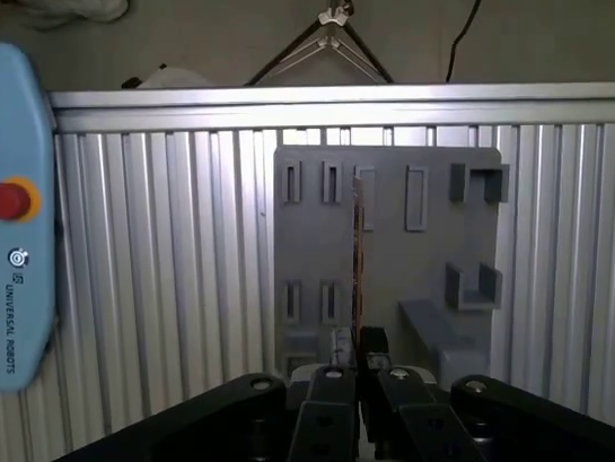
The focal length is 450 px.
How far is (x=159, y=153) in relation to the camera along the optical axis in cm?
40.6

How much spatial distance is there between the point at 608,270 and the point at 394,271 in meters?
0.211

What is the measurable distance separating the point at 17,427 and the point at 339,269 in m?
0.353

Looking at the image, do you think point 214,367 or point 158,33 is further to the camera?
point 158,33

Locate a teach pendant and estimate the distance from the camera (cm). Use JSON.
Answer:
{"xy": [2, 216], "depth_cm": 35.3}

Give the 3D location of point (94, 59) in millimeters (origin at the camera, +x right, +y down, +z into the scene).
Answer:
(-554, -445, 1154)

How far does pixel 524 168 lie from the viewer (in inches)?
16.05

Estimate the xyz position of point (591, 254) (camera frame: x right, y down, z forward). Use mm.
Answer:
(274, 23, 419)

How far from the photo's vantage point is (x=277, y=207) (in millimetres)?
405

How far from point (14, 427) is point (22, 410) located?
20 mm

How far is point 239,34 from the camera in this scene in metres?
1.135

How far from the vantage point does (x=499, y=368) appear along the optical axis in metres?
0.437

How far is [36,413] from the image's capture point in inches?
17.47

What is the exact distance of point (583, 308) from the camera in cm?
42.6

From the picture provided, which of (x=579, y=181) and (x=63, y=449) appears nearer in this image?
(x=579, y=181)

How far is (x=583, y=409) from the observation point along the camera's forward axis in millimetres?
442

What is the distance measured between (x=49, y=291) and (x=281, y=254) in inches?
7.92

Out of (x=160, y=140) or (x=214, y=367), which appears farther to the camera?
(x=214, y=367)
